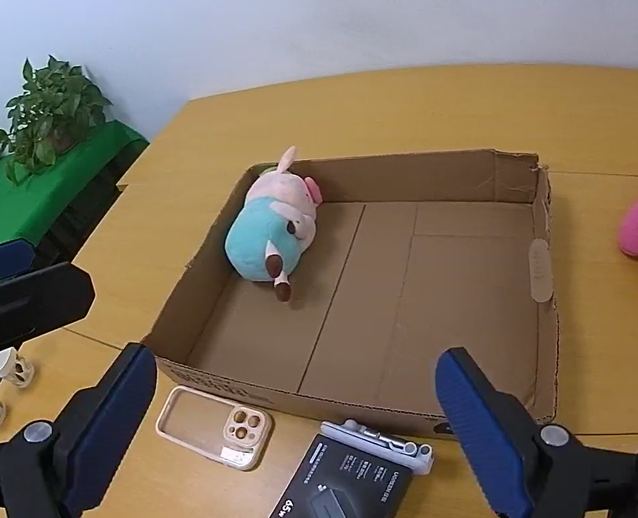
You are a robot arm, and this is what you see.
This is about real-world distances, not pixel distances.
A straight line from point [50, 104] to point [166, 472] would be 110.8 cm long.
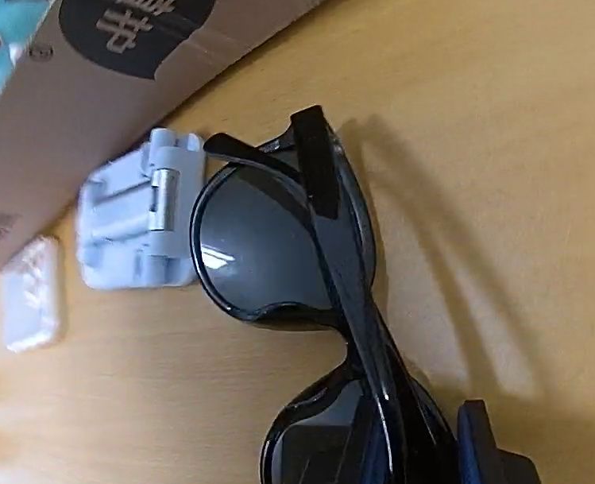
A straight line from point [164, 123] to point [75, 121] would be 4.4 cm long.
